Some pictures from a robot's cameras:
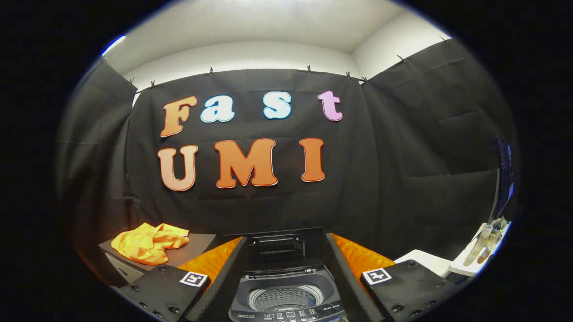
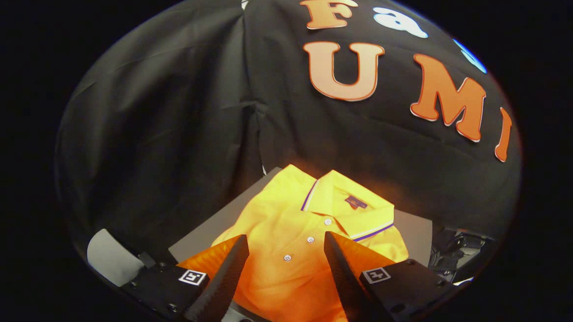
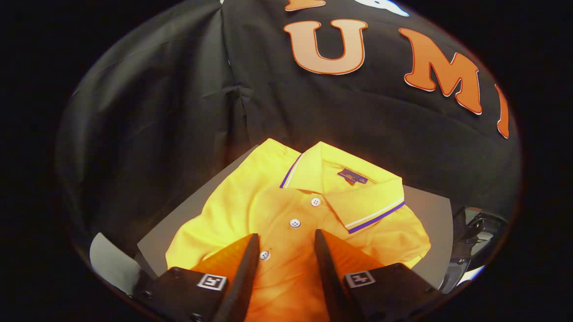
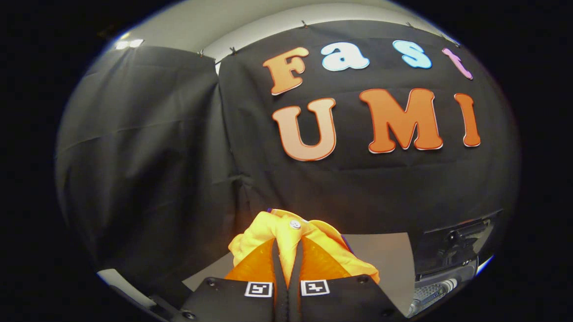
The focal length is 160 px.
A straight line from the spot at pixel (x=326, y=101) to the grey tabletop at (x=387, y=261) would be 716 mm long.
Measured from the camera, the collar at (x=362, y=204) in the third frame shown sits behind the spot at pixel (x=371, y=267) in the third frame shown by 109 mm.
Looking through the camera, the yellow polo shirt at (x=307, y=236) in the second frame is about 224 mm away.
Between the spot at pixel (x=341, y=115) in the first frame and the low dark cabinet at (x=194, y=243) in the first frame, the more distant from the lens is the spot at pixel (x=341, y=115) in the first frame.
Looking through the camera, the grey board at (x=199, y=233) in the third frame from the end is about 234 mm away.
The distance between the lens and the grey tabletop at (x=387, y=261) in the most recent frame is 205 mm.
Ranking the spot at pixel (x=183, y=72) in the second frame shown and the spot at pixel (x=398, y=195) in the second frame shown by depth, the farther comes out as the spot at pixel (x=398, y=195) in the second frame shown.
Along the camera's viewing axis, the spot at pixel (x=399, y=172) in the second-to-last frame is 571 mm out.
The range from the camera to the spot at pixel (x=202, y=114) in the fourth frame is 711 mm.
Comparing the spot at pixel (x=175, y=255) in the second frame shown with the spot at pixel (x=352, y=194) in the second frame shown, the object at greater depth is the spot at pixel (x=352, y=194) in the second frame shown.
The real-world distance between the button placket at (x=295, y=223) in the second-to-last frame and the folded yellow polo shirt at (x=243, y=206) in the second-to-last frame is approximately 75 mm.
